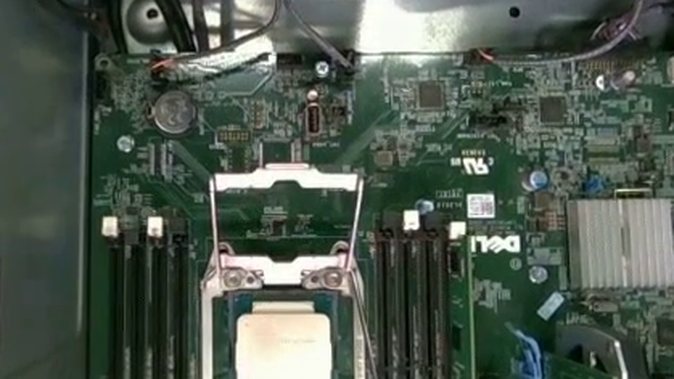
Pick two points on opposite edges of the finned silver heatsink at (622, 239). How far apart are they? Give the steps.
Real size: about 4.1 cm
Endpoints: (622, 199), (622, 288)
Apparent size = 288 - 199 = 89 px
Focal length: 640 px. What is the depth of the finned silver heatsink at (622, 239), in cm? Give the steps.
Depth = focal length * real size / apparent size = 640 * 4.1 / 89 = 29.5 cm
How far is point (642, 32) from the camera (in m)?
0.307
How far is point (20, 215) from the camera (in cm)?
22.3
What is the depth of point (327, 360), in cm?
29.1
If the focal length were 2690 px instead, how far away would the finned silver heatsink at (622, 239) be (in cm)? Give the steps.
Depth = focal length * real size / apparent size = 2690 * 4.1 / 89 = 123.9 cm
